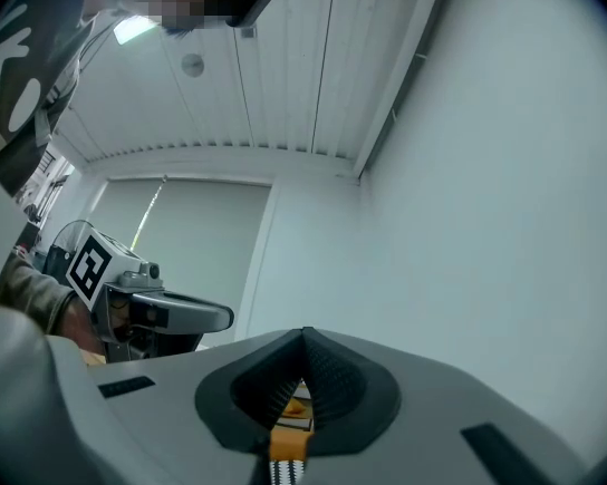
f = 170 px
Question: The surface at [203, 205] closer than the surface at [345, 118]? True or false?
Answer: false

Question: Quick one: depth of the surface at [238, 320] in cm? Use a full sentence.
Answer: The camera sees the surface at [238, 320] at a depth of 126 centimetres.

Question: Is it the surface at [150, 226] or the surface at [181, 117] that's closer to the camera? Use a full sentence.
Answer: Checking the surface at [150, 226] against the surface at [181, 117], the one with less depth is the surface at [181, 117].

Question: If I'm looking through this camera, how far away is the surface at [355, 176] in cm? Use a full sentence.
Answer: Looking through the camera, the surface at [355, 176] is about 183 centimetres away.

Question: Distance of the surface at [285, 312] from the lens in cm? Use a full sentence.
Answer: Relative to the camera, the surface at [285, 312] sits at a depth of 130 centimetres.

